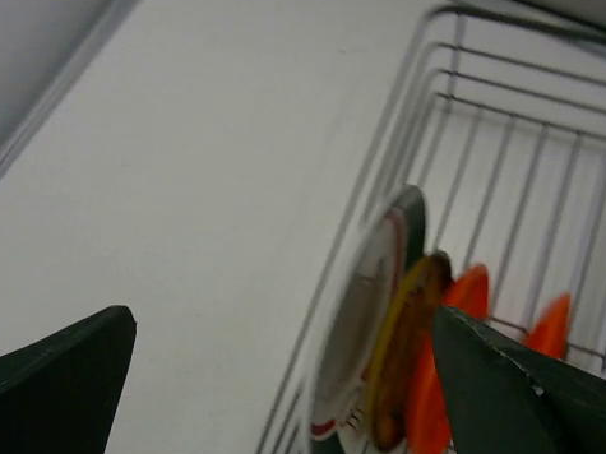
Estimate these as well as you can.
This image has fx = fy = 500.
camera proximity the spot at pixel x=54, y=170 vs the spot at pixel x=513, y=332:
the spot at pixel x=513, y=332
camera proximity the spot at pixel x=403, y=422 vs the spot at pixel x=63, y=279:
the spot at pixel x=403, y=422
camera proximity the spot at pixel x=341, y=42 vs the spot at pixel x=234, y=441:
the spot at pixel x=234, y=441
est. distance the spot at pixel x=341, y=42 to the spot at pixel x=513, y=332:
34cm
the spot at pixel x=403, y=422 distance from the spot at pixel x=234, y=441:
17cm
